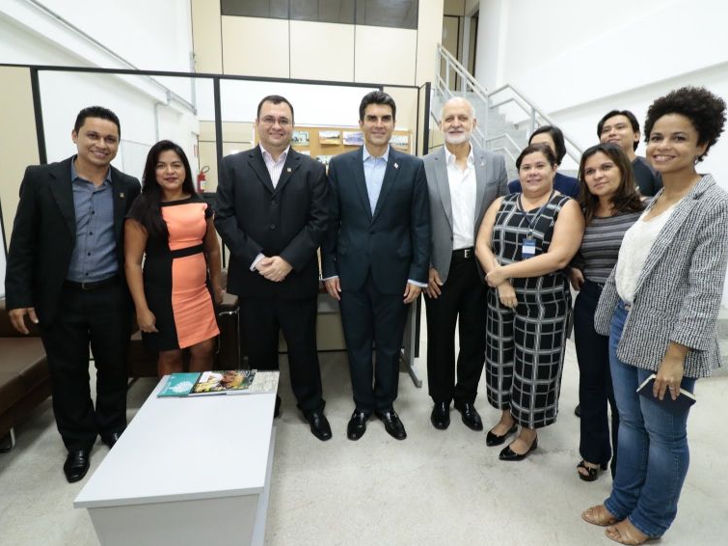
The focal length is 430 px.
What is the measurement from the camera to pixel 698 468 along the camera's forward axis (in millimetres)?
2102

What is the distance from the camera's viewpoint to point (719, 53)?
11.3 feet

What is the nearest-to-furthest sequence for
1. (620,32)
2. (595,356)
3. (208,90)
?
(595,356) < (620,32) < (208,90)

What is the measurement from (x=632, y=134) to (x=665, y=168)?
1.03 meters

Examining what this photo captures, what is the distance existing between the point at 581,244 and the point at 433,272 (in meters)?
0.72

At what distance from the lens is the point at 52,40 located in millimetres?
3403

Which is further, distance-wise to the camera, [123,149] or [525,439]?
[123,149]

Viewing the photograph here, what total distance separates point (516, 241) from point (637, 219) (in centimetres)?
47

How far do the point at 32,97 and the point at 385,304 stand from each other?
9.34ft

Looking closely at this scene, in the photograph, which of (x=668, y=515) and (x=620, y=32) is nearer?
(x=668, y=515)

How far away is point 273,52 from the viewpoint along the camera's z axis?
7067 millimetres

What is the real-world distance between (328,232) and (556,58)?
5368mm

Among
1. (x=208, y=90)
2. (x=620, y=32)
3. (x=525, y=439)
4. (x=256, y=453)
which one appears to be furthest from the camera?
(x=208, y=90)

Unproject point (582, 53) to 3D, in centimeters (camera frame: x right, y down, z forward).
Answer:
(272, -272, 525)

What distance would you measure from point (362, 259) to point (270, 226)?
471 millimetres

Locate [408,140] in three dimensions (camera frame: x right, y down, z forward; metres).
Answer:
(0.60, -1.77, 5.70)

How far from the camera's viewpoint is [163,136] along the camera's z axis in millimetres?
5706

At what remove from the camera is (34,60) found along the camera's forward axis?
10.9 feet

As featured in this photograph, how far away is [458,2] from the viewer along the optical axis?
30.3 feet

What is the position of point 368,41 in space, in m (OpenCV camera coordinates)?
(0.09, -3.92, 7.25)

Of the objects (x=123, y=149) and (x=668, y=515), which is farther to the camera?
(x=123, y=149)

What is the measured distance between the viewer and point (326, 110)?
5.54 metres

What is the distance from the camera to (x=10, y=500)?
186cm
